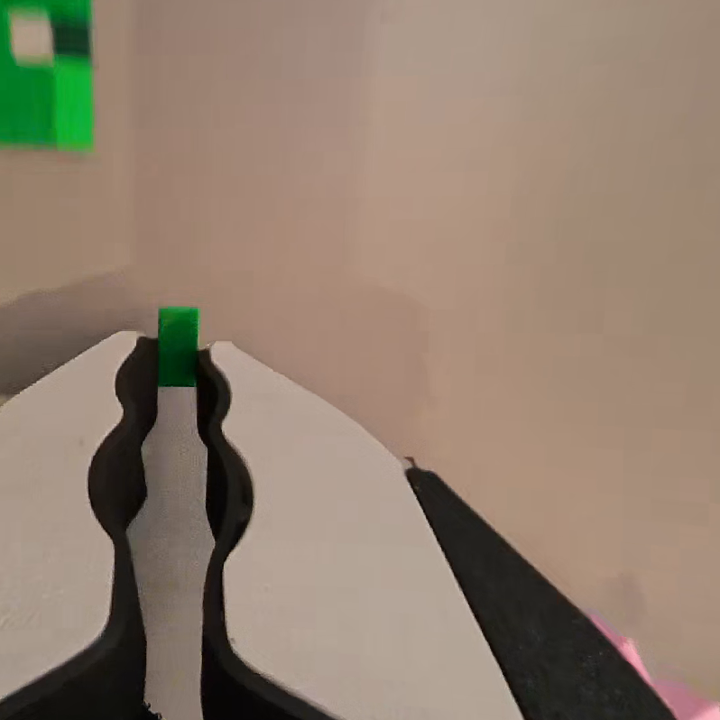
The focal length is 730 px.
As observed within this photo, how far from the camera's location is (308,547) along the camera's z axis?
83mm

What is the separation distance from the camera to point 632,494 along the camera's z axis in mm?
216

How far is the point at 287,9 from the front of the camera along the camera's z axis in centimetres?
16.3

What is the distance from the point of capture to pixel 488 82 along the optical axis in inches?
7.27

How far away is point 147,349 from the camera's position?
0.12 metres

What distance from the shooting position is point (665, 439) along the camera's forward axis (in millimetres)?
218

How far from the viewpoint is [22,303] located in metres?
0.15

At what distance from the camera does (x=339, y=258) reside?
17.5cm

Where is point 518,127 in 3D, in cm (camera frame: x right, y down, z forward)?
(3.3, -5.4, 18.9)

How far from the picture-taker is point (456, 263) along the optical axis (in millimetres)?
187

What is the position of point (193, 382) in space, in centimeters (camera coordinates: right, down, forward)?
(-3.4, 0.5, 14.0)
